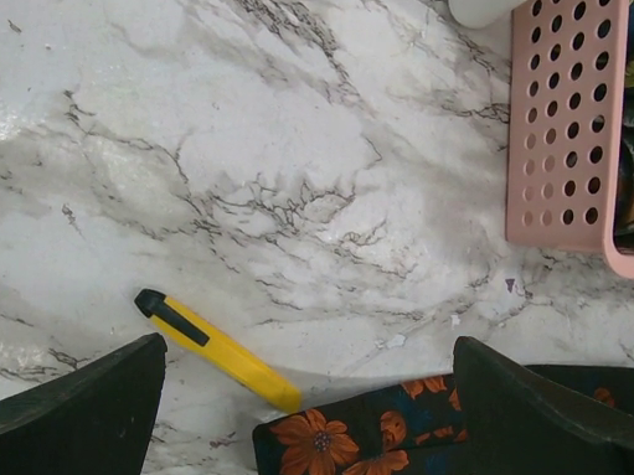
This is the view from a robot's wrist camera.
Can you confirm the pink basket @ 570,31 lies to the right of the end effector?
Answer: Yes
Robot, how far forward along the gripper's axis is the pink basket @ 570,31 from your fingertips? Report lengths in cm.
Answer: 17.9 centimeters
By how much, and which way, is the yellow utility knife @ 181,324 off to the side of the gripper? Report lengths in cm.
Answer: Left 6.5 centimeters
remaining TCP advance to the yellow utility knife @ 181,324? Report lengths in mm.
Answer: 55 millimeters
